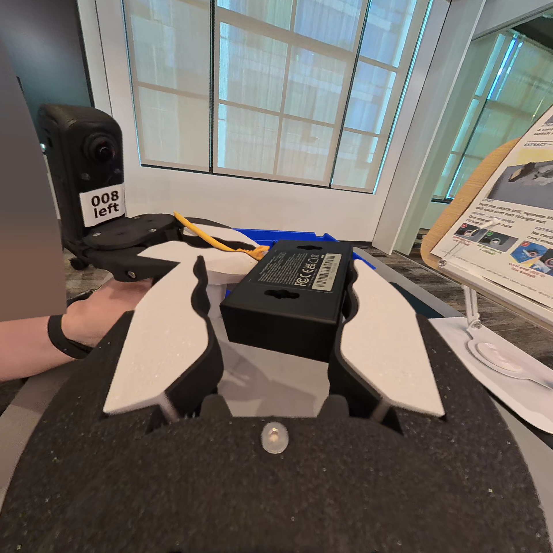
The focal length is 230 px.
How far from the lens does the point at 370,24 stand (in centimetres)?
250.2

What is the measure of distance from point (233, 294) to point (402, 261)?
3.597m

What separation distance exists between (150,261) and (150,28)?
10.059 feet

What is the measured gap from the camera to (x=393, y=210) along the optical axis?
10.874 ft

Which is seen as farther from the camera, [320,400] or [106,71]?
[106,71]

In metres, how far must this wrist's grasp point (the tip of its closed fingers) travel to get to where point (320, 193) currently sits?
3.222

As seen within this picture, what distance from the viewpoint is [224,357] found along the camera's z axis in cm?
32.9

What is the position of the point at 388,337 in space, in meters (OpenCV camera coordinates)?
(0.037, 0.020, 0.077)

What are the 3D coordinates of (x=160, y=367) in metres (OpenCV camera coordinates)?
(-0.033, 0.026, 0.066)

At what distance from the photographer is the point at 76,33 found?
1.045 meters

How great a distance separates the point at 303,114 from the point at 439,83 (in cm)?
159.1

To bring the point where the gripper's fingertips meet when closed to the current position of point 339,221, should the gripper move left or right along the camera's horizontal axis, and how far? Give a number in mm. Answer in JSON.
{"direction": "right", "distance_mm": 918}

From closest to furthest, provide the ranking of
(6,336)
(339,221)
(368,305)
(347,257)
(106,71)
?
(368,305) < (347,257) < (6,336) < (106,71) < (339,221)

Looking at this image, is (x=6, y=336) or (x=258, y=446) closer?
(x=258, y=446)

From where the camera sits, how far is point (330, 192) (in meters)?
3.142

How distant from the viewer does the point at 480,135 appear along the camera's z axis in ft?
11.531

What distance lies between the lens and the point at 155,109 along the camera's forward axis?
229.5 centimetres

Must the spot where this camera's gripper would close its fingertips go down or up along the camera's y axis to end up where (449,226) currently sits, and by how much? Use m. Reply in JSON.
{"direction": "up", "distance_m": 0.079}

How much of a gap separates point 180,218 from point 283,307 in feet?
0.485

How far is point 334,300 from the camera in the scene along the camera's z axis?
103mm

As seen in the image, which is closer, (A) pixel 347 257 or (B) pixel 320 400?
(A) pixel 347 257

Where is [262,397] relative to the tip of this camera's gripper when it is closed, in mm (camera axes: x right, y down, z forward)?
(-17, 157, 139)

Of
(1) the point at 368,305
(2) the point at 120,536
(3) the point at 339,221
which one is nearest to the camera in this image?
(2) the point at 120,536

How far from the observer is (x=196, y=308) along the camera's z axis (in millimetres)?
91

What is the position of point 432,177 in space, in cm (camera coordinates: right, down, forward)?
(210.3, -133.6, 312.3)

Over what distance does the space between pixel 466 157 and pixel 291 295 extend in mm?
4959

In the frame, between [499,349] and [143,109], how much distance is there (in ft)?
10.090
